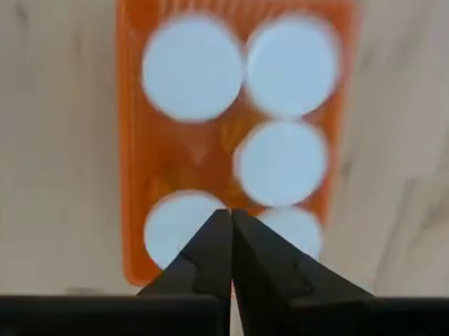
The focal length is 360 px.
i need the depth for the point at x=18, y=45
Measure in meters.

0.187 m

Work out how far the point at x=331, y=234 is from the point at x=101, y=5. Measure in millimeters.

219 mm

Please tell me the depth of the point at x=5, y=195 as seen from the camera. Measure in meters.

0.211 m

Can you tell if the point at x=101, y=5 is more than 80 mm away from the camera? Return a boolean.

true

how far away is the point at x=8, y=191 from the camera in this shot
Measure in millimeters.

210 mm

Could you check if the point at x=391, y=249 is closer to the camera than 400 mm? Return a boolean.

true

